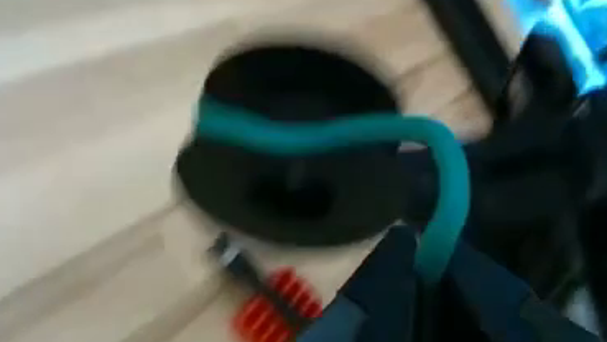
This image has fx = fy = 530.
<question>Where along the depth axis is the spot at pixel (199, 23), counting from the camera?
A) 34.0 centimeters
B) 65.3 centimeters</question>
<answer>A)</answer>
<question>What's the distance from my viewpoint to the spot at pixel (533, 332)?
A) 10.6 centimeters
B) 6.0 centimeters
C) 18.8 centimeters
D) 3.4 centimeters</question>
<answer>B)</answer>
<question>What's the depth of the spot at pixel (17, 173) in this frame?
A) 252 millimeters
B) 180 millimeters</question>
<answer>A)</answer>
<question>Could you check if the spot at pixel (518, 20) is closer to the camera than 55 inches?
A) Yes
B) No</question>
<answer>A)</answer>
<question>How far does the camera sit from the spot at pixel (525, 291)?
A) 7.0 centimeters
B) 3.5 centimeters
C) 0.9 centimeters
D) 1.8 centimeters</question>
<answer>A)</answer>
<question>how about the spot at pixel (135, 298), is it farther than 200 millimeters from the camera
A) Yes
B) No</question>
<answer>A)</answer>
